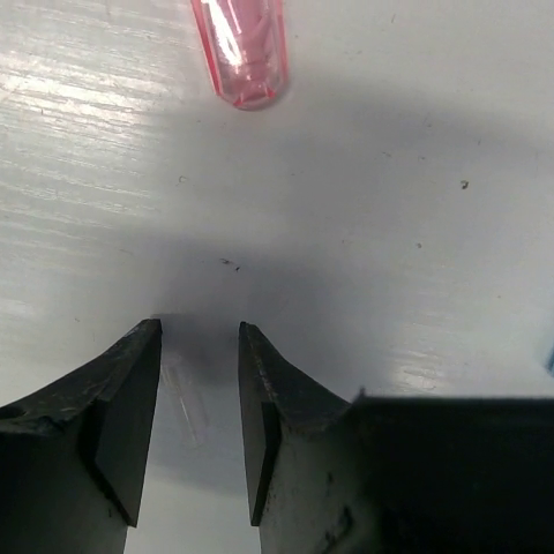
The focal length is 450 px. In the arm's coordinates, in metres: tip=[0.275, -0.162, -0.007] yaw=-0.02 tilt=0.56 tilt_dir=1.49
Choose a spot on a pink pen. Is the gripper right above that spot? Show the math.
Pink pen: pixel (241, 31)
Going straight down, the gripper lands at: (196, 331)
Offset right in the image ≈ 0.011 m
Offset up in the image ≈ 0.086 m
Image right, in the arm's axes = (cos(yaw), sin(yaw)) = (cos(-0.02), sin(-0.02)) = (1.000, -0.020)
Image up, in the arm's axes = (-sin(yaw), cos(yaw)) = (0.020, 1.000)
Move = offset right × image right + offset up × image up = 0.011 × (1.000, -0.020) + 0.086 × (0.020, 1.000) = (0.013, 0.086) m
Goal = tip + move = (0.275, -0.162) + (0.013, 0.086) = (0.288, -0.076) m
Distance to move = √(0.013² + 0.086²) = 0.087 m
Lined up (within 0.02 m)? 0.087 ≥ 0.02, so no
